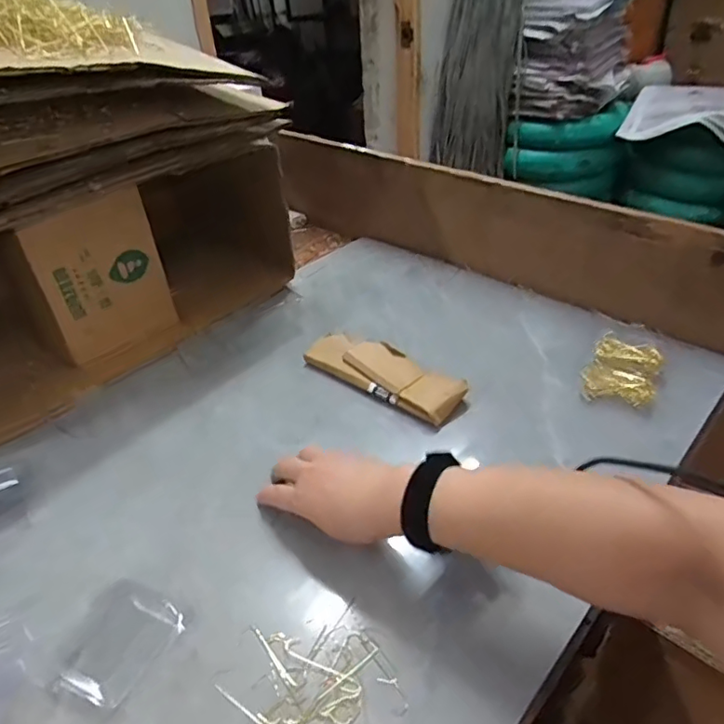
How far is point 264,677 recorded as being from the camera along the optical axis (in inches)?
15.79

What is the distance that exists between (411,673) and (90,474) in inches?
14.17

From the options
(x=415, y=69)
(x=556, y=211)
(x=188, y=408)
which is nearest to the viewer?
(x=188, y=408)

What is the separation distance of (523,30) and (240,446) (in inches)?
66.69

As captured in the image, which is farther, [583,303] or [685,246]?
[583,303]

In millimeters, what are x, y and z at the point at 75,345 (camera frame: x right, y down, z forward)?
(-351, -20, 699)

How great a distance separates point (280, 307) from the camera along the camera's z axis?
84.9 centimetres

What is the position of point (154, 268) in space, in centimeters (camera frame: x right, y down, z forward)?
(-27.1, -12.2, 74.3)

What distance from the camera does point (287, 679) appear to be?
1.308 feet

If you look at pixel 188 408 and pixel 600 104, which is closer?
pixel 188 408

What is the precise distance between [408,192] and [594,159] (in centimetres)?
122.0

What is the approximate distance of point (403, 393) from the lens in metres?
0.633

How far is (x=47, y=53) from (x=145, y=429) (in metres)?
0.376

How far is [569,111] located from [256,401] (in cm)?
158.8

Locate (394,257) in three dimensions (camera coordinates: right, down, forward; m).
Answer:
(0.054, -0.177, 0.964)

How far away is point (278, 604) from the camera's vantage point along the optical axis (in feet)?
1.460

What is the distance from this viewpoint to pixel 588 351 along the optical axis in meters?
0.695

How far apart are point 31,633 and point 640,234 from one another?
75.0 cm

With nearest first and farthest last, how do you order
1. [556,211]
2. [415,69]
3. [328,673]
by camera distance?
1. [328,673]
2. [556,211]
3. [415,69]

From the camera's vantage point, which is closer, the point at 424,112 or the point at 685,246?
the point at 685,246

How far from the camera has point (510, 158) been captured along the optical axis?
6.140 feet

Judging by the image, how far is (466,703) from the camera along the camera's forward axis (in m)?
0.381

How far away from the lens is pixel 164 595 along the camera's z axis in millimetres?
456
